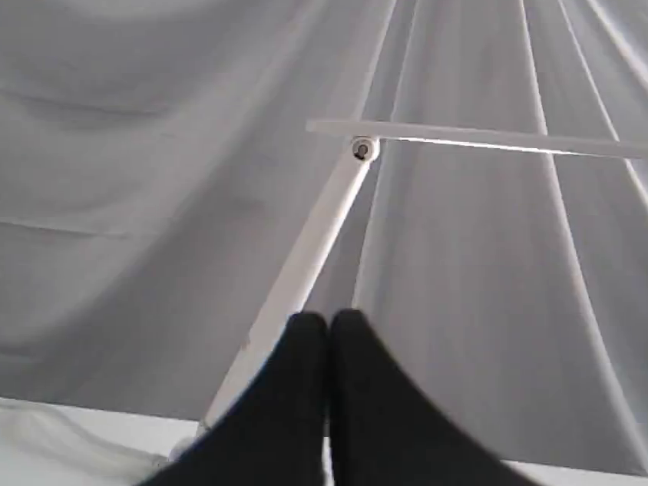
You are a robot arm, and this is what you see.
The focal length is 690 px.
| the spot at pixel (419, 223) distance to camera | 1.38 meters |
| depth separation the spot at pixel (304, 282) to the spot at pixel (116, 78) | 0.69 meters |
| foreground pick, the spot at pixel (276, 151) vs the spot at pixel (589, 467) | the spot at pixel (276, 151) |
